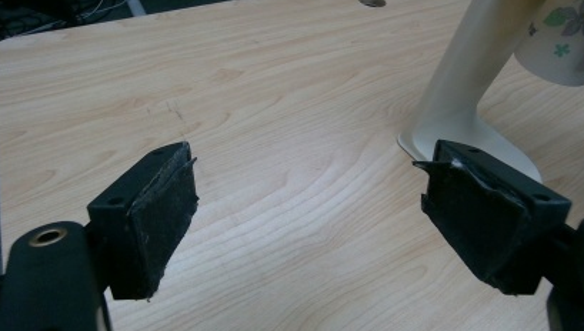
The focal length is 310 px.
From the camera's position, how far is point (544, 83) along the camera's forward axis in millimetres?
427

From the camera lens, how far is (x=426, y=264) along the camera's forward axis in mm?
246

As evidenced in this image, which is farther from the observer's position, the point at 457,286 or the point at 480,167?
the point at 457,286

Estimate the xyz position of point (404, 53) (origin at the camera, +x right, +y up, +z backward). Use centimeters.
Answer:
(16.2, 16.1, -44.5)

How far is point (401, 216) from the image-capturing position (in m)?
0.272

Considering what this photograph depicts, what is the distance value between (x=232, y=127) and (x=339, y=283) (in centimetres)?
18.4

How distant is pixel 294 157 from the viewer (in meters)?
0.304

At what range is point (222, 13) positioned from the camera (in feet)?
1.543

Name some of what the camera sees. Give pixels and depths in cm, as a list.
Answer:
- stand (460, 82): 27.1 cm

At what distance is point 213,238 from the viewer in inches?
9.61

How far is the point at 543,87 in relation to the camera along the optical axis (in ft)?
1.378

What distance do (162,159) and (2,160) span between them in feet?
0.930

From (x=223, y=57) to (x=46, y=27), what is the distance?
1.724m

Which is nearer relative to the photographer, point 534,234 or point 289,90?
point 534,234

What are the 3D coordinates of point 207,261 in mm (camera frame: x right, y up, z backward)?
(-63, -73, -232)

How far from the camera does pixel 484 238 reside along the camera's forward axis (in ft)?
0.258

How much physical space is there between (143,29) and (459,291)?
1.564 feet

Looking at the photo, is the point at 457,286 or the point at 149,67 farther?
the point at 149,67
